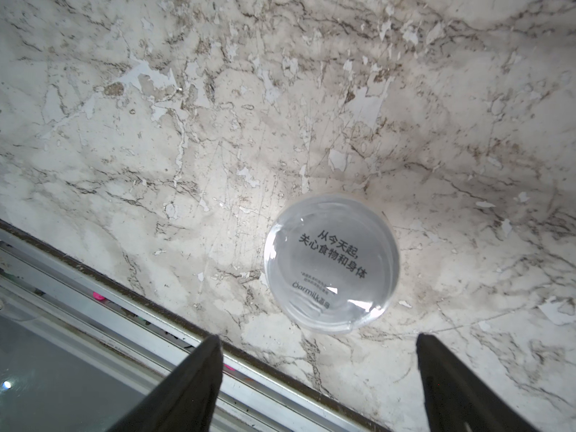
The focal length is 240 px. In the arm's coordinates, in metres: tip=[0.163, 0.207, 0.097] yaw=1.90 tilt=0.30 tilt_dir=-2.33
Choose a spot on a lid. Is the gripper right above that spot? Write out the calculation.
Lid: at (329, 248)
Where the gripper would land: (325, 300)
Offset right in the picture ≈ 0.002 m
Offset up in the picture ≈ 0.028 m
Picture right, in the arm's axes = (cos(yaw), sin(yaw)) = (cos(1.90), sin(1.90)) = (-0.323, 0.946)
Picture up, in the arm's axes = (-sin(yaw), cos(yaw)) = (-0.946, -0.323)
Move = offset right · picture right + offset up · picture up = 0.002 · (-0.323, 0.946) + 0.028 · (-0.946, -0.323) = (-0.027, -0.007) m
Goal = tip + move = (0.163, 0.207) + (-0.027, -0.007) = (0.136, 0.200) m
Distance to move = √((-0.027)² + (-0.007)²) = 0.028 m
Lined up (within 0.02 m)? 0.028 ≥ 0.02, so no
